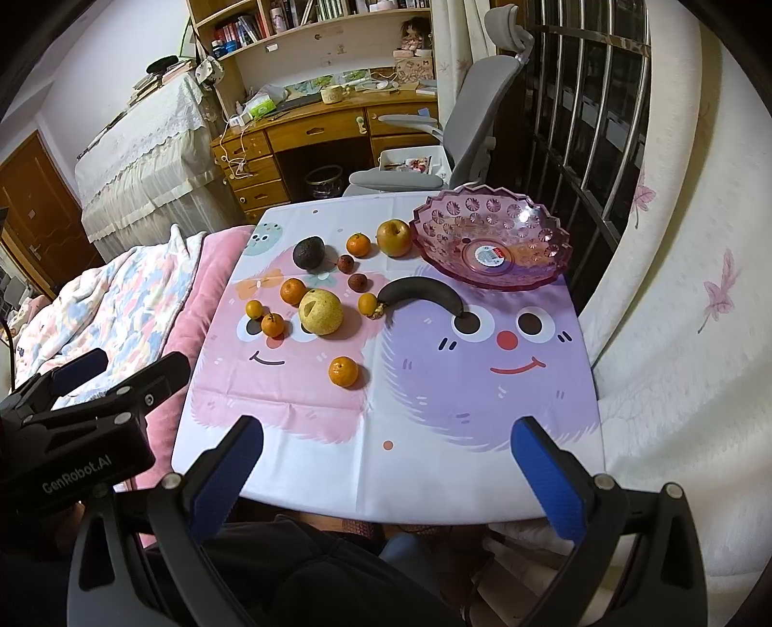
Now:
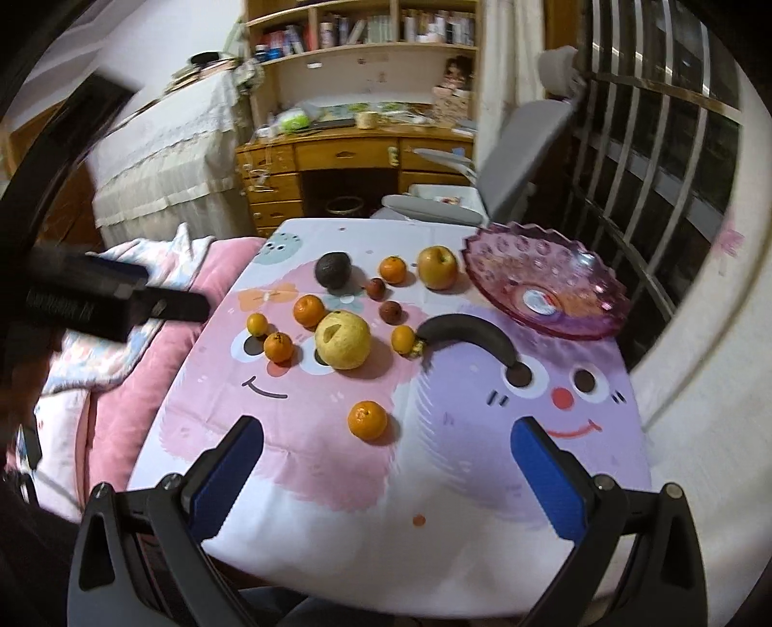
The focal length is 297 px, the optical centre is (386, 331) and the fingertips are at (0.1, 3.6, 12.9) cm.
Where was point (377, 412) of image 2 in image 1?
[348, 364]
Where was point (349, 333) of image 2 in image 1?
[321, 308]
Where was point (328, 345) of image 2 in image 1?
[308, 318]
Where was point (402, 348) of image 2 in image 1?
[367, 311]
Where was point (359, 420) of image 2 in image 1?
[336, 372]
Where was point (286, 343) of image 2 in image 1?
[278, 321]
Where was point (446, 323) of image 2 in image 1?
[403, 286]
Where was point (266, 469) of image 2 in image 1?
[275, 420]
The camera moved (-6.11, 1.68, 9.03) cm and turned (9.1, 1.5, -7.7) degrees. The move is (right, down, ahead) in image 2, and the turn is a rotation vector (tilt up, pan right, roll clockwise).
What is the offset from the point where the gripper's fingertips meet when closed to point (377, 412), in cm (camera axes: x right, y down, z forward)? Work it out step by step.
In image 1: (348, 364)
Lens distortion: small
Without the rotation = (348, 364) rotated by (-9.1, -1.5, 7.7) degrees = (331, 407)
Parallax in x = 331 - 377 = -46 px
Pixels from centre = 331 - 386 = -55 px
Depth = (focal length * move right - pixels from centre * move ahead) / parallax = (297 * (-6.11) - (-55) * 9.03) / (-46) = (-1814.67 - (-496.65)) / (-46) = -1318.02 / (-46) = 28.7 cm
Right of the camera ≈ -0.9 cm
Down from the camera ≈ 8.1 cm
Offset = (right, down, depth) - fingertips = (-0.9, 8.1, 28.7) - (0.1, 3.6, 12.9) = (-1.0, 4.5, 15.8) cm
Between the fingers? no
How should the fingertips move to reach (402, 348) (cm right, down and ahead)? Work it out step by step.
In image 1: (367, 311)
Lens distortion: small
Without the rotation = (367, 311) rotated by (-9.1, -1.5, 7.7) degrees = (359, 355)
Parallax in x = 359 - 402 = -43 px
Pixels from centre = 359 - 386 = -27 px
Depth = (focal length * move right - pixels from centre * move ahead) / parallax = (297 * (-6.11) - (-27) * 9.03) / (-43) = (-1814.67 - (-243.81)) / (-43) = -1570.86 / (-43) = 36.5 cm
Right of the camera = (x - centre x) * depth / focal length = (402 - 386) * 36.5 / 297 = 2.0 cm
Down from the camera = (y - centre y) * depth / focal length = (348 - 331) * 36.5 / 297 = 2.1 cm
Offset = (right, down, depth) - fingertips = (2.0, 2.1, 36.5) - (0.1, 3.6, 12.9) = (1.9, -1.5, 23.6) cm
Between the fingers? no
